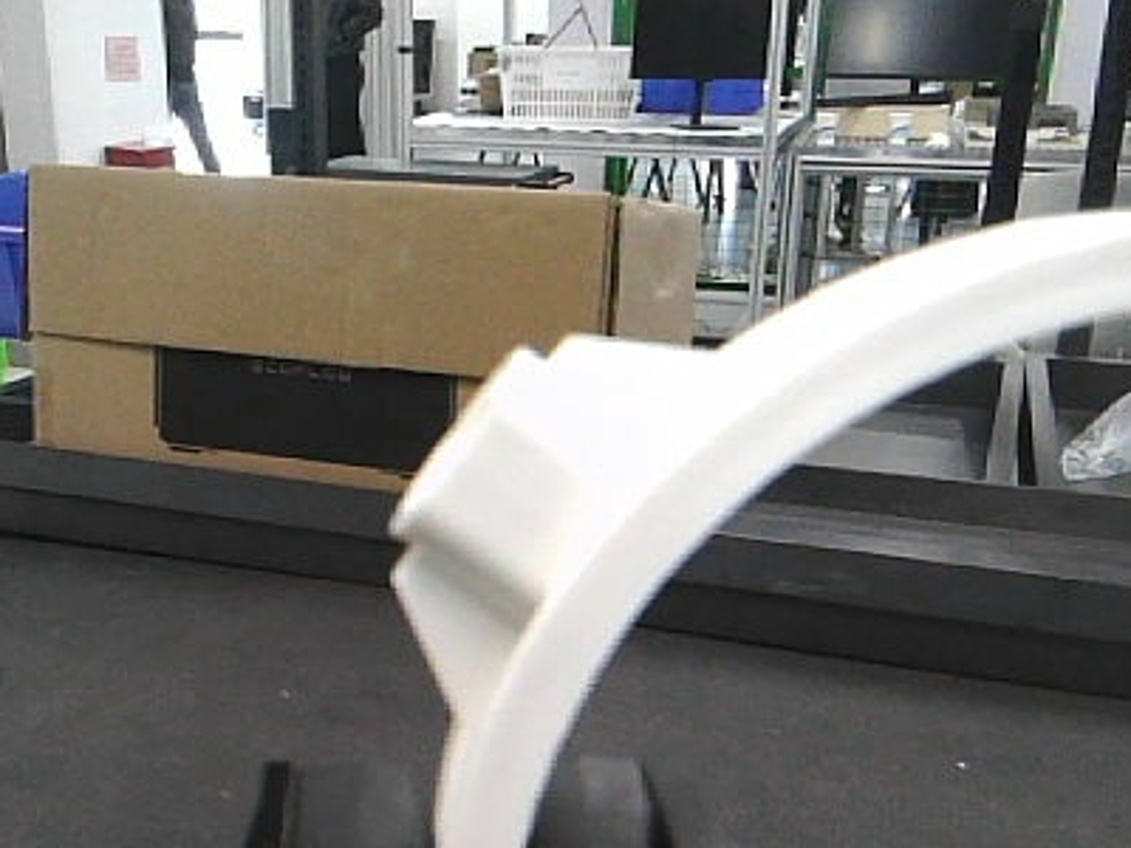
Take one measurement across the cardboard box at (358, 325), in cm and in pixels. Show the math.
True size ≈ 21.8 cm
Edges: (350, 482), (366, 180)
Apparent size = √((366 - 350)² + (482 - 180)²) = 302 px
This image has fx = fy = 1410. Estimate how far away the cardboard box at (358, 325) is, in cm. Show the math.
Distance from the camera = focal length · true size / apparent size = 1410 · 21.8 / 302 = 101.8 cm
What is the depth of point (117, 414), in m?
1.085
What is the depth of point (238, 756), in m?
0.807
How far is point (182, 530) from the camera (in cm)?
107.6
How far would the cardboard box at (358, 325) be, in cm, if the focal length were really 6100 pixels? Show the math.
Distance from the camera = focal length · true size / apparent size = 6100 · 21.8 / 302 = 440.3 cm
